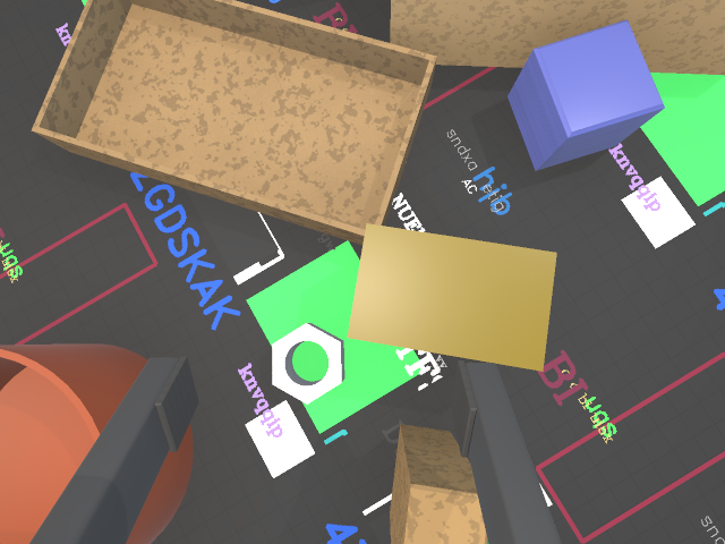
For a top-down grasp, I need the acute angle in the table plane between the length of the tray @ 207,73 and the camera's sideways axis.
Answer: About 18°.
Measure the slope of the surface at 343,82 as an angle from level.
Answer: About 0°.
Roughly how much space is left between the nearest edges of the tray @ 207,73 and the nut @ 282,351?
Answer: About 3.7 cm.
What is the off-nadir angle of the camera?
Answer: About 8°.
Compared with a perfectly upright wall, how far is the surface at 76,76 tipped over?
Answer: About 0°.
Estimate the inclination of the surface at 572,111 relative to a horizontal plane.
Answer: About 0°.
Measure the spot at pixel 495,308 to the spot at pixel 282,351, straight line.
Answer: About 7.9 cm.
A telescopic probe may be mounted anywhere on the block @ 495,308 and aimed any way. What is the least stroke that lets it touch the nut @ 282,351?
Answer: About 0.6 cm.
